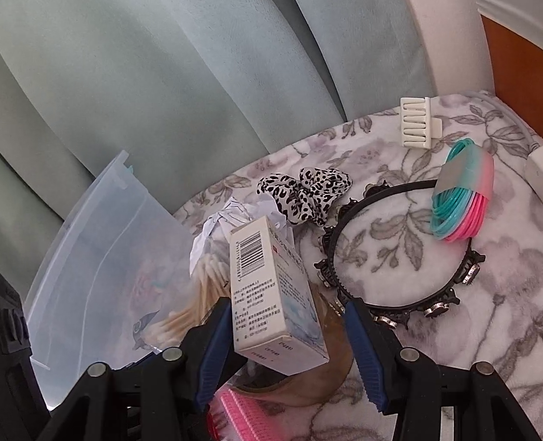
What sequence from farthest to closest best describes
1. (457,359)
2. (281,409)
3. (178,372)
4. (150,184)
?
(150,184) > (281,409) > (457,359) > (178,372)

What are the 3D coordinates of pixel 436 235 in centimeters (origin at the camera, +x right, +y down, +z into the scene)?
(11.3, 1.0, 15.8)

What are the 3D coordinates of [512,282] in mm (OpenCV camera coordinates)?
(156, 39, 116)

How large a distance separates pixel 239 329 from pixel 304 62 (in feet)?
0.884

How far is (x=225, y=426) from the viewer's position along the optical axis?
0.553 feet

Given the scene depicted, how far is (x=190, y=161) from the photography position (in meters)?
0.381

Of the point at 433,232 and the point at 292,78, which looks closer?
the point at 433,232

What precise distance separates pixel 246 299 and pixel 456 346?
0.426 feet

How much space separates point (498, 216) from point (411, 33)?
0.231 m

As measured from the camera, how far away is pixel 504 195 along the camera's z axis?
0.497 feet

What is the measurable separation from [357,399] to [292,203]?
0.167 metres

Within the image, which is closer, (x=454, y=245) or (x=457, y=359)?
(x=457, y=359)

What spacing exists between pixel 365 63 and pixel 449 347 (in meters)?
0.289

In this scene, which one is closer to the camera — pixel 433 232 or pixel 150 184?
pixel 433 232

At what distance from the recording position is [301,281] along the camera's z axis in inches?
5.26

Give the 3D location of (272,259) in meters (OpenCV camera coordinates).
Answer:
(0.001, 0.017, 0.116)

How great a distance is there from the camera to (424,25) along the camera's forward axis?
21.8 centimetres

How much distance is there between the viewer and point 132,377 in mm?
66

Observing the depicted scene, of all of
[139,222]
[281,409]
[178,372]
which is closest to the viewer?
[178,372]

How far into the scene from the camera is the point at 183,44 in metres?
0.244

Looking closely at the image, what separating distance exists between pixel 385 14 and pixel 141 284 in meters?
0.396

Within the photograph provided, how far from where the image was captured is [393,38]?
22.8 cm

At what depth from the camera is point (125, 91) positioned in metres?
0.272
